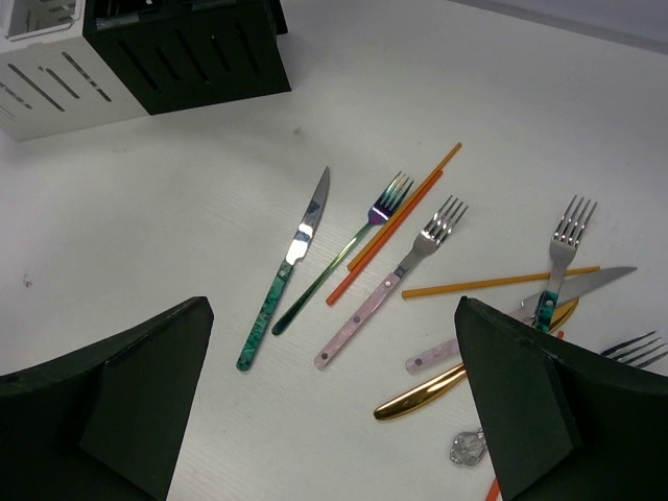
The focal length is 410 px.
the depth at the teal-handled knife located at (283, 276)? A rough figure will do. 417 mm
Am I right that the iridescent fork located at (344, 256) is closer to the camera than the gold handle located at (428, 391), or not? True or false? false
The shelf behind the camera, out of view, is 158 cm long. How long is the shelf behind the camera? The shelf behind the camera is 158 cm long.
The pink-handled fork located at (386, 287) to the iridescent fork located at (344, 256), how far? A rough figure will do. 55 mm
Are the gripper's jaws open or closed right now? The gripper is open.
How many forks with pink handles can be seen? There is one fork with a pink handle.
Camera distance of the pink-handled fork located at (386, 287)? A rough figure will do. 397 mm
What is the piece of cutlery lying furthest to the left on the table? It is a knife with a green handle and a silver blade.
